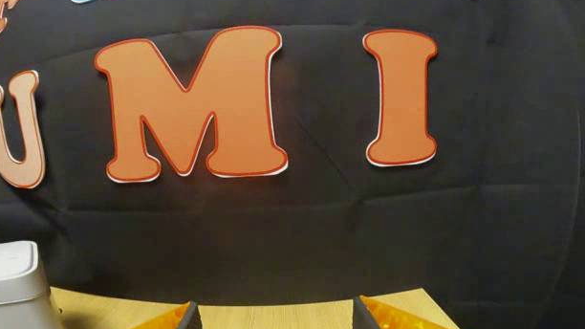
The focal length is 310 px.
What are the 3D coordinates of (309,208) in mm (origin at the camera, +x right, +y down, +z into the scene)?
(29, 86, 519)

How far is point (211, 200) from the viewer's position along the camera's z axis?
1.628 ft

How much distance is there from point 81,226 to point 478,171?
2.611 ft

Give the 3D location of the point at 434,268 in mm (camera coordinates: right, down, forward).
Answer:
(312, 251, 585)

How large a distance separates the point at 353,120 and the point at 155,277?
1.639ft

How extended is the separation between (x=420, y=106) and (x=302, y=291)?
1.478 ft

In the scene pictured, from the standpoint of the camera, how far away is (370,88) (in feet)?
1.60

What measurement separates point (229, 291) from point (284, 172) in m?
0.29

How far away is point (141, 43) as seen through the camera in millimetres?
423

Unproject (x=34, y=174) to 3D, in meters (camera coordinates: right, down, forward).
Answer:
(-0.501, 0.020, 0.449)

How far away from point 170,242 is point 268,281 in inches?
7.97

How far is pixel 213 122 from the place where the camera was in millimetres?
461

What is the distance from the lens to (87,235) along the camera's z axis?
0.49 m

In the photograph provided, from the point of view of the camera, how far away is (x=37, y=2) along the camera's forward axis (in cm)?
37.4

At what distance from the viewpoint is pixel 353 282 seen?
0.57 m

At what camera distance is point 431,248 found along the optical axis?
572 millimetres

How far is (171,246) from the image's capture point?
511 mm

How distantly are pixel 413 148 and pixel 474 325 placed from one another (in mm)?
571
